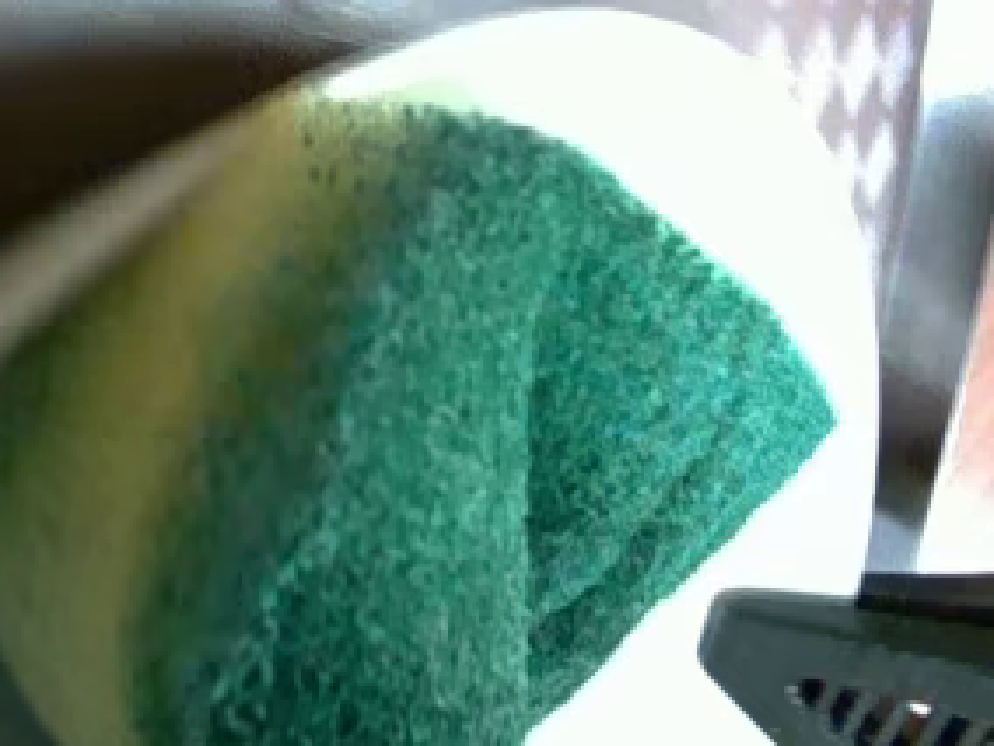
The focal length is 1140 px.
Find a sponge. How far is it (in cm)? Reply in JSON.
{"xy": [442, 537], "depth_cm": 7.3}
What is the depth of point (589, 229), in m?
0.084
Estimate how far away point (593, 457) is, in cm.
8.7
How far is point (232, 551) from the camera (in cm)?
7.0
